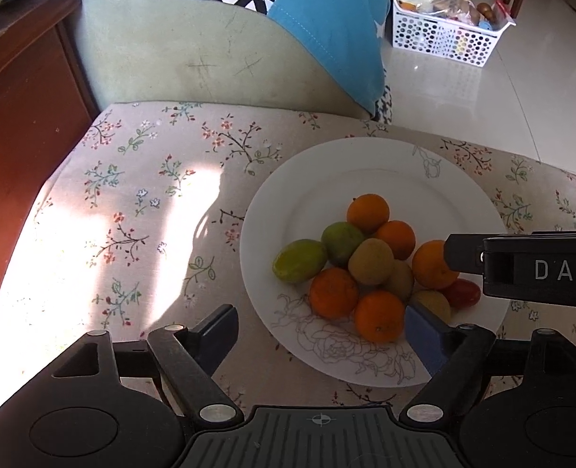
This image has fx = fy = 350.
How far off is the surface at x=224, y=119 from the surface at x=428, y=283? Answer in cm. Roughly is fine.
24 cm
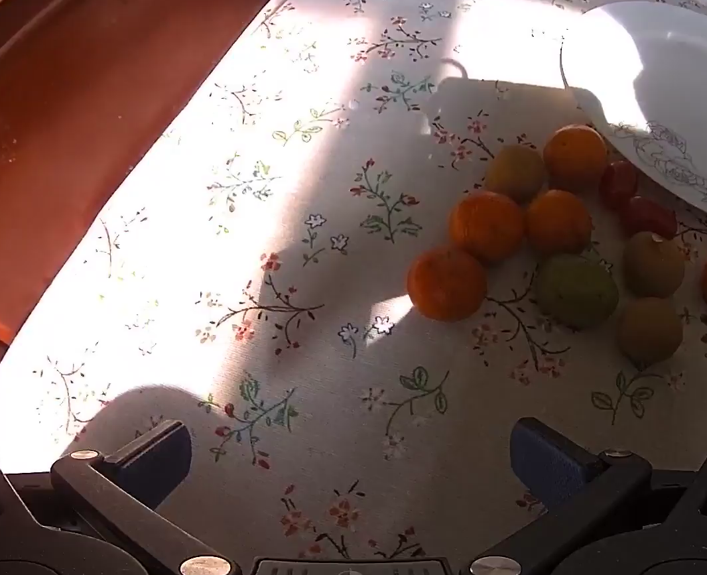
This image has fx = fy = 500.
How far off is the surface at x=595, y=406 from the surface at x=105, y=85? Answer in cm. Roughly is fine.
30 cm
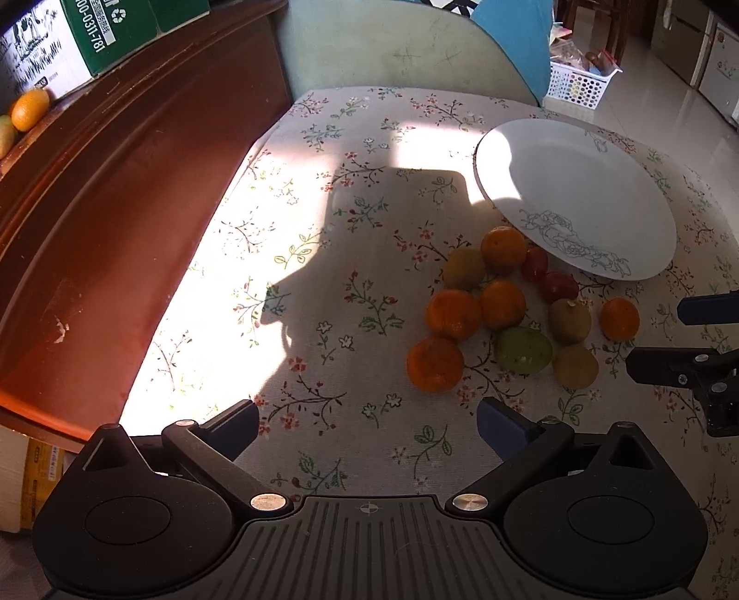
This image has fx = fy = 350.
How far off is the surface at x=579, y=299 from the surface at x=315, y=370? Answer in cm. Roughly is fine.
19 cm
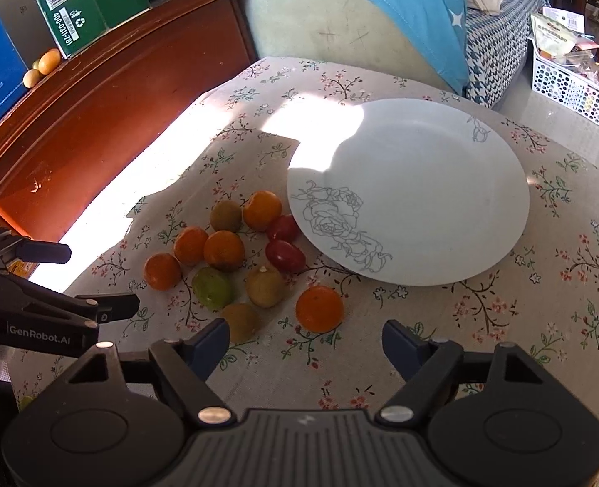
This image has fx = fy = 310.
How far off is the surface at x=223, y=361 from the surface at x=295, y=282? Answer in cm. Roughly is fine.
8 cm
